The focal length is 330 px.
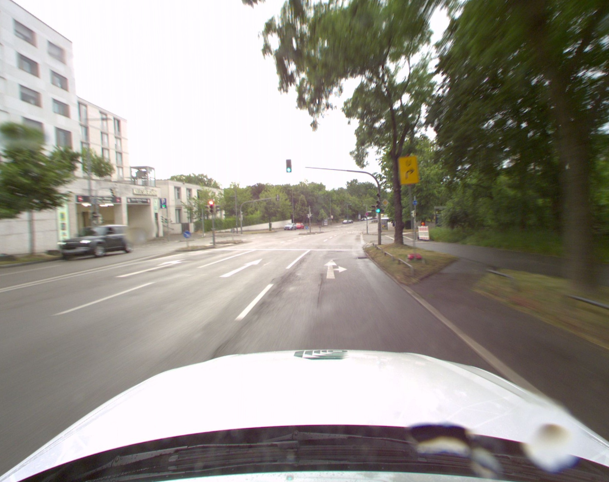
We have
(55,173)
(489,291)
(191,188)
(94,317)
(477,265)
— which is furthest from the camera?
(191,188)

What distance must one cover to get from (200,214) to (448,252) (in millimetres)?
49036

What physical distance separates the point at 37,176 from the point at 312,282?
60.0 feet

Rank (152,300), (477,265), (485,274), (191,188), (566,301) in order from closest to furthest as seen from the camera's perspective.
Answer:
(566,301) → (152,300) → (485,274) → (477,265) → (191,188)

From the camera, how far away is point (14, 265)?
648 inches

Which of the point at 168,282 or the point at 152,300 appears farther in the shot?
the point at 168,282

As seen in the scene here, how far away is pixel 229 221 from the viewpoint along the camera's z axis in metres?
61.8

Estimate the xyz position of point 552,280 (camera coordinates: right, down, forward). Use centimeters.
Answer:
(523, 83, 674)

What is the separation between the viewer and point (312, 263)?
43.1ft

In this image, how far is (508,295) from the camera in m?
5.92

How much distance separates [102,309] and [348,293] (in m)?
4.92

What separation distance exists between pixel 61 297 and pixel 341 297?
243 inches

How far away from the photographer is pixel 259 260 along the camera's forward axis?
1420 cm

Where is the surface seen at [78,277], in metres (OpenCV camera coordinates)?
(-6.94, 1.10, 10.43)

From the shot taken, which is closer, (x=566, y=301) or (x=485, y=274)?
(x=566, y=301)

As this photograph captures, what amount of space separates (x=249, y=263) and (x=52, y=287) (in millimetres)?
6259

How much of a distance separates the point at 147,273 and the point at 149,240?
37553 millimetres

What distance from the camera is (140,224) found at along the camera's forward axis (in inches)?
1805

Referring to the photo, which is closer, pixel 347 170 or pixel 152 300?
pixel 152 300

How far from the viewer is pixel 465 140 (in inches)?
410

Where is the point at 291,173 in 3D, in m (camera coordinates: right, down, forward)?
(-0.83, -4.63, 22.61)

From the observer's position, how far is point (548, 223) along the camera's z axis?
1396 centimetres

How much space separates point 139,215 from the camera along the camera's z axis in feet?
150
